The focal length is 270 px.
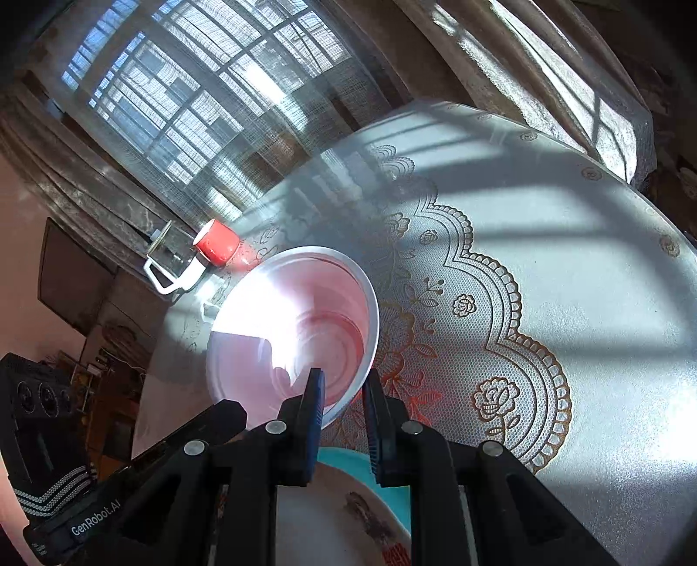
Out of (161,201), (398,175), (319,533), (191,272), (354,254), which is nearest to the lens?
(319,533)

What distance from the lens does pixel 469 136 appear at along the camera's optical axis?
31.7 centimetres

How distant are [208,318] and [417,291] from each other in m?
0.402

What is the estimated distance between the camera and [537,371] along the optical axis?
138mm

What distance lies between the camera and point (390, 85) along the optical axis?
2.218 ft

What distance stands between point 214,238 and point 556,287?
0.591 metres

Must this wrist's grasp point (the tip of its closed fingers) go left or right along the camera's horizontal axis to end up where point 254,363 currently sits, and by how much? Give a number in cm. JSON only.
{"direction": "left", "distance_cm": 6.1}

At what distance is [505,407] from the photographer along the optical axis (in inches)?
5.50

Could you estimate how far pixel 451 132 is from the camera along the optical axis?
0.350 meters

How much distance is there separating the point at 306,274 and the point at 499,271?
15.3cm

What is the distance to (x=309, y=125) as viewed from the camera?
782 millimetres

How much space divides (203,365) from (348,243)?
0.298 m

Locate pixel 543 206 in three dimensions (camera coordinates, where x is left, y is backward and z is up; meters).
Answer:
(-0.194, -0.192, 0.095)

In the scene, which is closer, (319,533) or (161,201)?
(319,533)

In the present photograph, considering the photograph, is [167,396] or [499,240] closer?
[499,240]

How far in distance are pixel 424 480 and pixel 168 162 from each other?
132.2cm

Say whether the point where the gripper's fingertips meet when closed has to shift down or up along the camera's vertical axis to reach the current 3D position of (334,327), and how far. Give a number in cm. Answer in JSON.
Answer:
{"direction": "up", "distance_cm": 2.1}

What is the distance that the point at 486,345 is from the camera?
17.0 cm

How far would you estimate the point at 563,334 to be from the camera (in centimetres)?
13.7

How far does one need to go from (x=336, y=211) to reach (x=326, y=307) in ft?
0.890

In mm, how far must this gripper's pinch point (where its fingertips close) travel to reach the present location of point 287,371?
62

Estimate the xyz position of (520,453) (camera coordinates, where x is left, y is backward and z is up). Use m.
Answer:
(-0.108, -0.117, -0.090)

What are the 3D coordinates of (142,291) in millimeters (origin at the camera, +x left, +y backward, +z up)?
(1204, -1281, 78)

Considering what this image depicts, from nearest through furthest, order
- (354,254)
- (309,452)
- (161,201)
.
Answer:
(309,452) → (354,254) → (161,201)

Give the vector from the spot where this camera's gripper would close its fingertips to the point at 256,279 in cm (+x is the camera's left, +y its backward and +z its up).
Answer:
(5.9, -4.4, 5.3)

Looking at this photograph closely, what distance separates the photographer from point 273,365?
176mm

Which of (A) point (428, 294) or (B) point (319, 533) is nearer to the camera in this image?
(B) point (319, 533)
